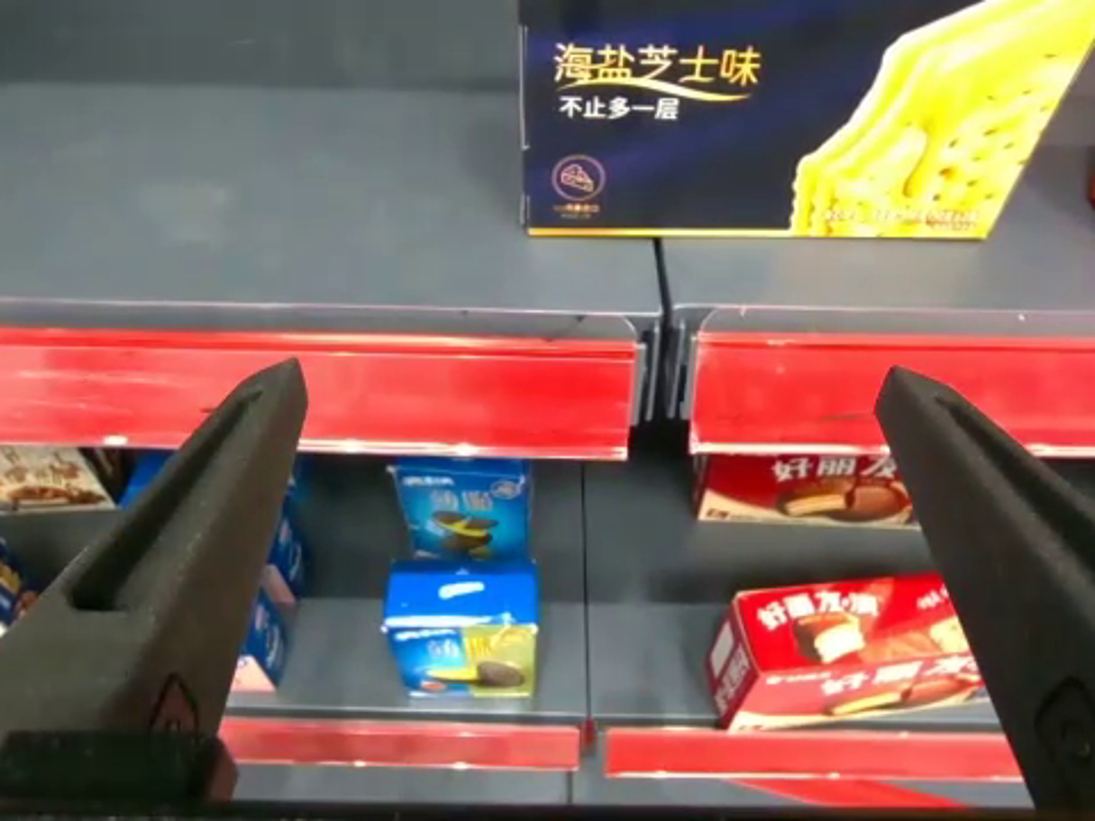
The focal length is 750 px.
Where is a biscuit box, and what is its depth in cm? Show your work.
Location: (799, 115)
Edges: (521, 119), (1050, 119)
Size in the image = 1050 - 521 = 529 px
Real size ≈ 15.2 cm
Depth = focal length × real size / size in the image = 750 × 15.2 / 529 = 21.6 cm
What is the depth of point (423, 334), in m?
0.234
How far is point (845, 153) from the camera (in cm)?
22.4
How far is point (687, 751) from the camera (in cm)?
54.4
